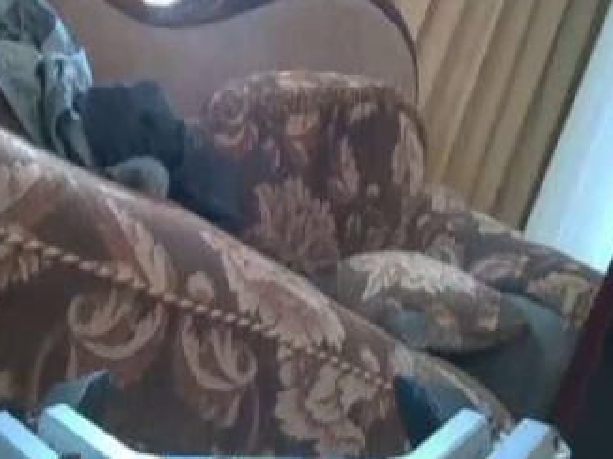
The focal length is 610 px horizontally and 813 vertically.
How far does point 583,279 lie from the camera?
1489mm

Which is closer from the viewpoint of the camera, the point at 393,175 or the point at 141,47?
the point at 141,47

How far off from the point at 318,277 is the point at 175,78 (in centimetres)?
58.0

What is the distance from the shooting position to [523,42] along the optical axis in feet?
10.64

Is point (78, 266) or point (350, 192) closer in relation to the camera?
point (78, 266)

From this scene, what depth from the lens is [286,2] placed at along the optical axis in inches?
73.87

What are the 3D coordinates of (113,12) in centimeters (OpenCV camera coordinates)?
(-52.2, -44.1, 158.4)

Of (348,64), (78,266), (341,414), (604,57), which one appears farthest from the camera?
(604,57)

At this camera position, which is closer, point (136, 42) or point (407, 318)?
point (407, 318)

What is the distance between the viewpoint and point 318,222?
163.5 centimetres

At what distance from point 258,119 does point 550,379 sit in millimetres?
784

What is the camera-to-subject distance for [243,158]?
4.942ft

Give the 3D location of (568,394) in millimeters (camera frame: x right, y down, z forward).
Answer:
(309, 146, 790)

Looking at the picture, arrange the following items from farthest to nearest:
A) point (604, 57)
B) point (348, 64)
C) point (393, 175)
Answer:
1. point (604, 57)
2. point (348, 64)
3. point (393, 175)

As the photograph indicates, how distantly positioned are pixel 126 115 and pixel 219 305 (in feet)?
1.71

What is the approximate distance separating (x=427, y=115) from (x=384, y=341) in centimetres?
211.1

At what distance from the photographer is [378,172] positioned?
177.7 centimetres

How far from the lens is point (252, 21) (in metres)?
1.82

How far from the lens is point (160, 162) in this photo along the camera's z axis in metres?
1.27

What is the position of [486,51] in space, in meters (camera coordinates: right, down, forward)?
(0.882, -0.671, 3.178)

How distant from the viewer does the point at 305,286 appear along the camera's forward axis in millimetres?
1094

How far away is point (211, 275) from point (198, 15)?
39.83 inches

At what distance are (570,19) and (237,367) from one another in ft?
9.78
